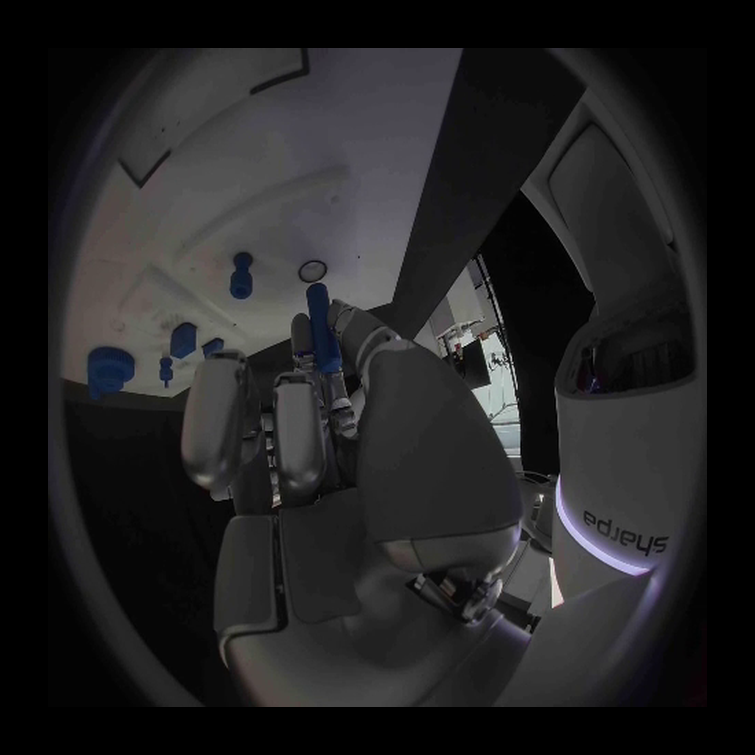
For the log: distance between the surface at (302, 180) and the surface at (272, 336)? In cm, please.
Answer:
~16.2 cm
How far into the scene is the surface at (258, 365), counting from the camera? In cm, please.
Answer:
~26.4 cm
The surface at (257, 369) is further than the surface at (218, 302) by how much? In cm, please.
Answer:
~16.9 cm
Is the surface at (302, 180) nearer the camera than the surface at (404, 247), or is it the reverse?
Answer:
The surface at (302, 180)
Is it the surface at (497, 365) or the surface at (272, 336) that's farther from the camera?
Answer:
The surface at (497, 365)
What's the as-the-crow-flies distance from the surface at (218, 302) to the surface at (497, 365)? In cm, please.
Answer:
~428.5 cm
